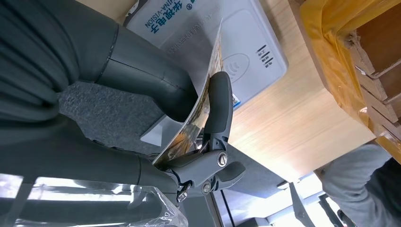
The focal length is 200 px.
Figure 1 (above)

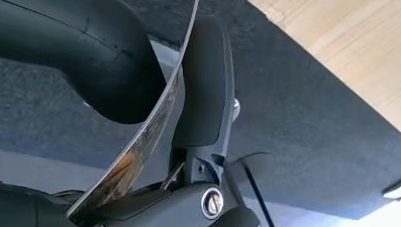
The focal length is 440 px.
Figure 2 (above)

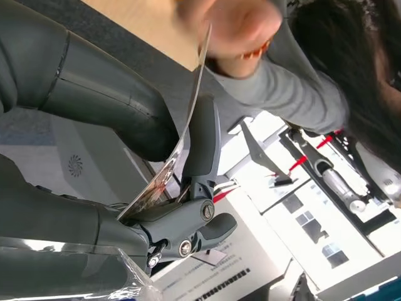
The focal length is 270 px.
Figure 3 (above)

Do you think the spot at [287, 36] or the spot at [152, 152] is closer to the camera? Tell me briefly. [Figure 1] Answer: Looks like the spot at [287, 36].
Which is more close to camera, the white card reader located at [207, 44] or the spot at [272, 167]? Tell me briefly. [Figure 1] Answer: I'd say the white card reader located at [207, 44].
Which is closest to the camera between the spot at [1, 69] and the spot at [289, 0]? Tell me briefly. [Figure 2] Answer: That's the spot at [289, 0].
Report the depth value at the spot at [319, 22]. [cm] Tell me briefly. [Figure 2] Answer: 25.7 cm, roughly.
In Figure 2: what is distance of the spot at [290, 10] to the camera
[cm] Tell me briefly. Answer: The camera is 23.9 cm from the spot at [290, 10].
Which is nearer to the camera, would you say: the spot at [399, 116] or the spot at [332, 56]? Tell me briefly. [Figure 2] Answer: The spot at [332, 56], I think.
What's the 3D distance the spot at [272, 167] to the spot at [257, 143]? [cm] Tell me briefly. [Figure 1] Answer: It's about 13.1 cm.
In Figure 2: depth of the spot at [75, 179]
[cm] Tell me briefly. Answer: Roughly 177.1 cm.
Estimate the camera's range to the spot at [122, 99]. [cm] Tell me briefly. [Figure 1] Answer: Around 112.8 cm.
